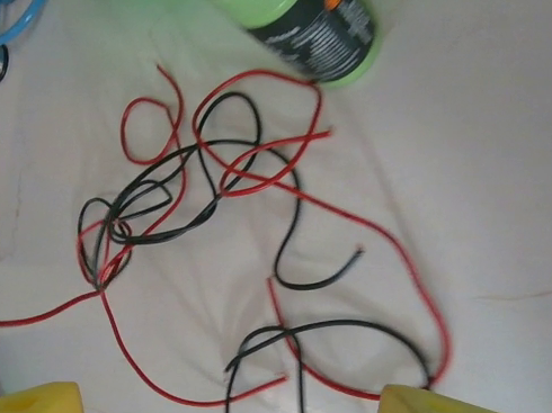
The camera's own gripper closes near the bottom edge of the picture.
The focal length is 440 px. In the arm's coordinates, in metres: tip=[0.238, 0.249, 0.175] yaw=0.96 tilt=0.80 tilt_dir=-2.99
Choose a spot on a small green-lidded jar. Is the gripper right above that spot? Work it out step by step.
Small green-lidded jar: pixel (310, 19)
Going straight down, the gripper lands at: (413, 335)
Error right in the picture ≈ -0.023 m
Error up in the picture ≈ 0.140 m
Picture right, in the arm's axes = (cos(yaw), sin(yaw)) = (cos(0.96), sin(0.96)) = (0.574, 0.819)
Picture up, in the arm's axes = (-sin(yaw), cos(yaw)) = (-0.819, 0.574)
Move = error right × picture right + error up × picture up = -0.023 × (0.574, 0.819) + 0.140 × (-0.819, 0.574) = (-0.128, 0.062) m
New position = tip + move = (0.238, 0.249) + (-0.128, 0.062) = (0.110, 0.311) m
Distance to move = √((-0.128)² + 0.062²) = 0.142 m
Lined up (within 0.02 m)? 0.142 ≥ 0.02, so no
